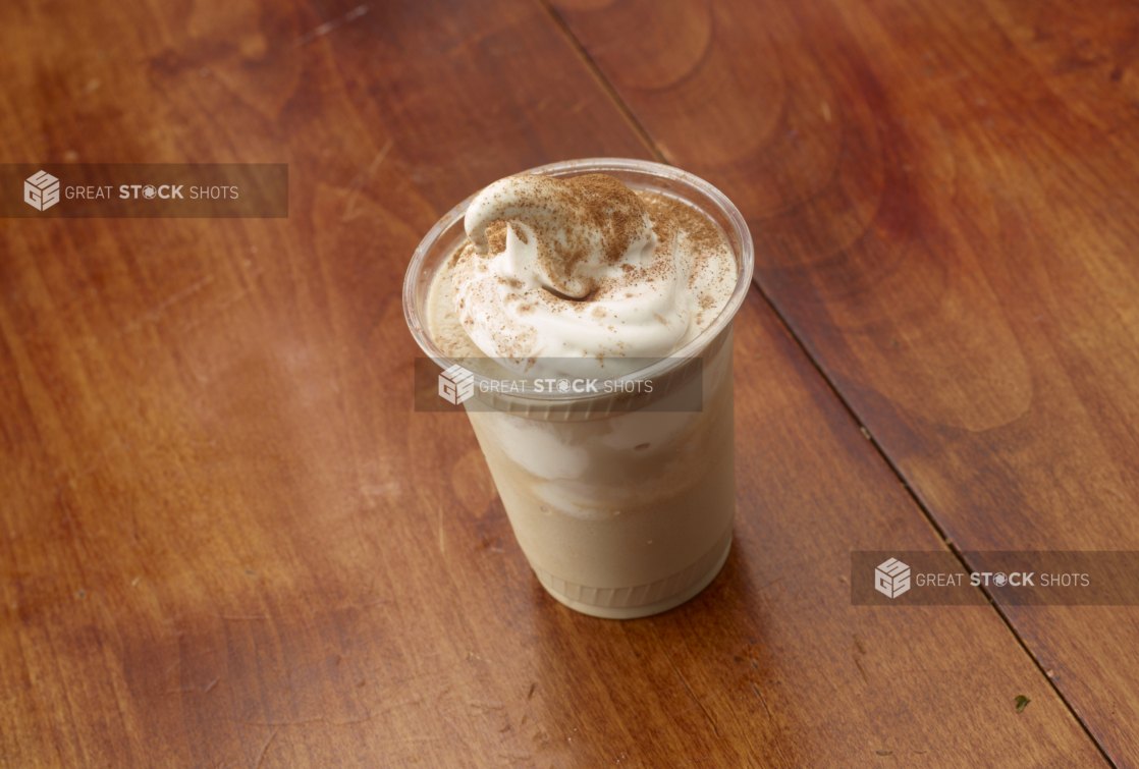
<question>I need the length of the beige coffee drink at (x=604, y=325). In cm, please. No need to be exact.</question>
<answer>~12 cm</answer>
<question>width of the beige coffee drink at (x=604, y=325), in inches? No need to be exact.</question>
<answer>~3 in</answer>
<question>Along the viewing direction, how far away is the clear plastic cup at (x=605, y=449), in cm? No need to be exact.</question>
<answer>~40 cm</answer>
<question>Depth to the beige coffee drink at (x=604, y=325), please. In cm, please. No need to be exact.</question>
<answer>~38 cm</answer>
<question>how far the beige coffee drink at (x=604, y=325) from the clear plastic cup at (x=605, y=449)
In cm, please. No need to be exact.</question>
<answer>~4 cm</answer>
